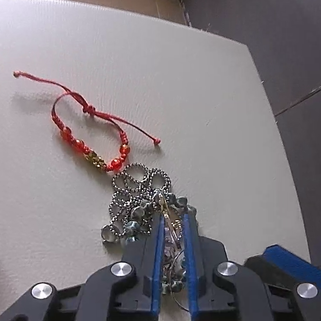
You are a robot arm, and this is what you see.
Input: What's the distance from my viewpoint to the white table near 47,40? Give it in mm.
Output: roughly 180 millimeters
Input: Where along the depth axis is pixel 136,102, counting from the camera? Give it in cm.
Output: roughly 20.2 centimeters
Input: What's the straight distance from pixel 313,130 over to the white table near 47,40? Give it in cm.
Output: roughly 61.2 centimeters
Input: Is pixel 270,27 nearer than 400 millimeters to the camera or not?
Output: no
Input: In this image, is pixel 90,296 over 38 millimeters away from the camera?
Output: yes
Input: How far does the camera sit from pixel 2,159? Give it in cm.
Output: roughly 14.1 centimeters
